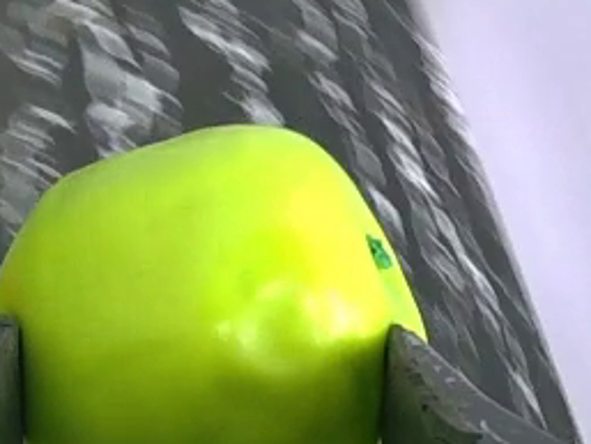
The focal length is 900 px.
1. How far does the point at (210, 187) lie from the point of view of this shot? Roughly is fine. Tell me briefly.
The depth at the point at (210, 187) is 0.15m.
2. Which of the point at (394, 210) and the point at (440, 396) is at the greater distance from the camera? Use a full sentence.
Of the point at (394, 210) and the point at (440, 396), the camera is farther from the point at (394, 210).
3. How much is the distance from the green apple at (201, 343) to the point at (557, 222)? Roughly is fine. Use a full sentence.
The estimated distance from the point at (557, 222) to the green apple at (201, 343) is 0.74m.
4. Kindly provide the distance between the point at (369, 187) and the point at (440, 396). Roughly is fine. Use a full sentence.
As the crow flies, the point at (369, 187) to the point at (440, 396) is 0.59m.
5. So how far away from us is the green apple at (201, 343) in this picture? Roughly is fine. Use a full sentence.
The estimated depth of the green apple at (201, 343) from the camera is 0.13m.
